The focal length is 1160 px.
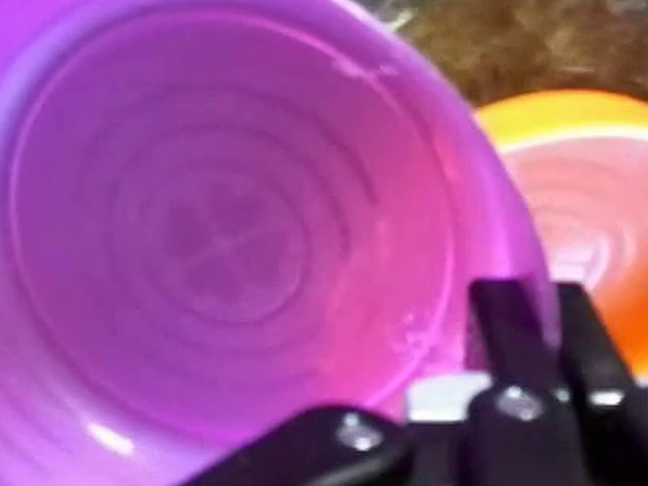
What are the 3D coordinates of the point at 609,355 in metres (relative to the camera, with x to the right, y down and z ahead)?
(0.035, 0.014, 0.143)

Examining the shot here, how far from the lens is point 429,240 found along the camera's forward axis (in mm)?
192

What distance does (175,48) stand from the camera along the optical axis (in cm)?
18.3

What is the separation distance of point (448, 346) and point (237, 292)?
3.8cm

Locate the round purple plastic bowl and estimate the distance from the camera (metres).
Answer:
(226, 234), 0.200 metres

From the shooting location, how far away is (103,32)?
0.181m

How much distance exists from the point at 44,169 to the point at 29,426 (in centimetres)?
4.7

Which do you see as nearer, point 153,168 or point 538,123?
point 153,168

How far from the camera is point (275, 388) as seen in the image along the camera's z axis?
0.209m

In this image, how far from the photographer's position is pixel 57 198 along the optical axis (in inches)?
7.83

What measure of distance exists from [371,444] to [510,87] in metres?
0.183

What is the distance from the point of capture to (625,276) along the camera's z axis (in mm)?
311

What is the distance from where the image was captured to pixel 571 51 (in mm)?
282

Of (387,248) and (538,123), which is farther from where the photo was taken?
(538,123)

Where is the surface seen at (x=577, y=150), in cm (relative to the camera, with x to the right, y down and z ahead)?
(6.3, -2.3, 28.6)

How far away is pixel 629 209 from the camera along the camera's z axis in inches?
11.71
